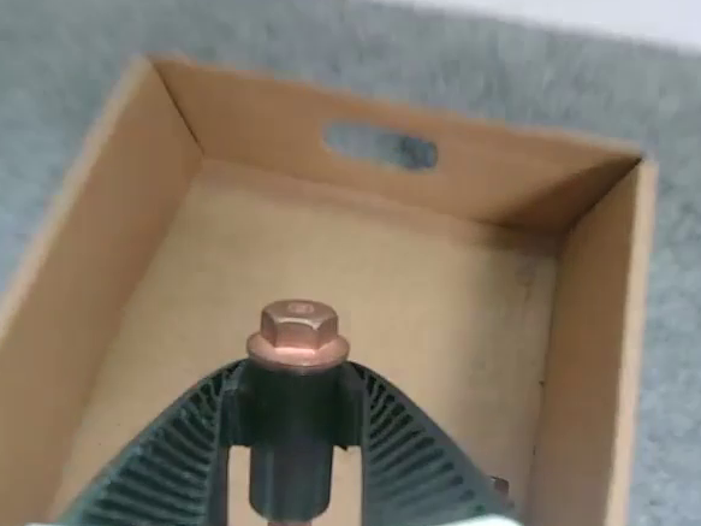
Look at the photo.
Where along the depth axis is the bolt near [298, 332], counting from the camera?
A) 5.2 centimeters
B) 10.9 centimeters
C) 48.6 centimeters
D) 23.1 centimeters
B)
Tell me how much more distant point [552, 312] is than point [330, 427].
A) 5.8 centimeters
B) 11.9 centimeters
B)
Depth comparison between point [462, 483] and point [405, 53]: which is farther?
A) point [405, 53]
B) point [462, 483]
A)
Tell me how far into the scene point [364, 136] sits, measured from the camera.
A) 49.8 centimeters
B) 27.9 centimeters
B)
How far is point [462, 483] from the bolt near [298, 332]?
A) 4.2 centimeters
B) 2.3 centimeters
A)
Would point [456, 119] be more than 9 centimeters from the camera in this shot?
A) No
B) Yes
B)
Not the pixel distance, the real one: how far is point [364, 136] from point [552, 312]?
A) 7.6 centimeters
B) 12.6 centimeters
B)
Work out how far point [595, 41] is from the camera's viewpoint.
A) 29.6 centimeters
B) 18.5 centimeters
A)
